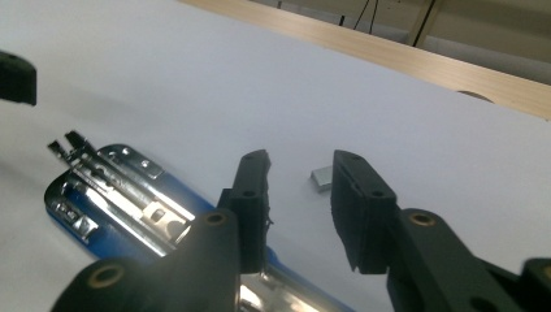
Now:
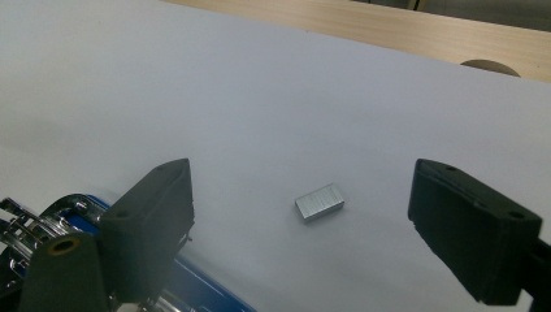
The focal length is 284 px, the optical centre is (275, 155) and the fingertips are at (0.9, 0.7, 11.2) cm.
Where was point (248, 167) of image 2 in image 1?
[273, 143]
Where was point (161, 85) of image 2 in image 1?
[195, 73]
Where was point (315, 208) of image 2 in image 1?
[327, 179]
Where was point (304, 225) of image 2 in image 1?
[317, 193]
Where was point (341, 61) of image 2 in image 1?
[352, 74]
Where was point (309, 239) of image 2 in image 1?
[321, 203]
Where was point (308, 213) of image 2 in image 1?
[323, 182]
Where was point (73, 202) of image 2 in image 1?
[120, 149]
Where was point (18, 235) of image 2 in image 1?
[76, 164]
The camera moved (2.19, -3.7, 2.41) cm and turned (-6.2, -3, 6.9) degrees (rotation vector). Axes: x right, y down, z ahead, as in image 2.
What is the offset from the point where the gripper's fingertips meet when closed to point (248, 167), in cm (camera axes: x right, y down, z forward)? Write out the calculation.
Same point in image 1: (273, 143)
Lens distortion: small
With the camera's turn undone = (273, 143) rotated by (6.2, 3, -6.9) degrees = (285, 111)
Shift in y = 111 - 167 = -56 px
Pixels from centre = 111 - 155 = -44 px
Depth = (focal length · move down - pixels from centre · move ahead) / shift = (284 · (-3.7) - (-44) · 2.41) / (-56) = (-1050.8 - (-106.04)) / (-56) = -944.76 / (-56) = 16.9 cm
Right of the camera = (x - centre x) · depth / focal length = (248 - 275) · 16.9 / 284 = -1.6 cm
Down from the camera = (y - centre y) · depth / focal length = (167 - 155) · 16.9 / 284 = 0.7 cm
From the fingertips = (right, down, depth) - fingertips = (-1.6, 0.7, 16.9) - (0.9, 0.7, 11.2) = (-2.5, 0.0, 5.7) cm
Between the fingers? no
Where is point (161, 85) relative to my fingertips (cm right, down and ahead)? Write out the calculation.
Same point in image 1: (195, 73)
Lens distortion: small
With the camera's turn undone = (195, 73) rotated by (6.2, 3, -6.9) degrees = (197, 50)
Shift in x = 197 - 161 = 36 px
Pixels from centre = 197 - 275 = -78 px
Depth = (focal length · move right - pixels from centre · move ahead) / shift = (284 · 2.19 - (-78) · 2.41) / 36 = (621.96 - (-187.98)) / 36 = 809.94 / 36 = 22.5 cm
Right of the camera = (x - centre x) · depth / focal length = (161 - 275) · 22.5 / 284 = -9.0 cm
Down from the camera = (y - centre y) · depth / focal length = (85 - 155) · 22.5 / 284 = -5.5 cm
From the fingertips = (right, down, depth) - fingertips = (-9.0, -5.5, 22.5) - (0.9, 0.7, 11.2) = (-9.9, -6.2, 11.3) cm
Between the fingers? no
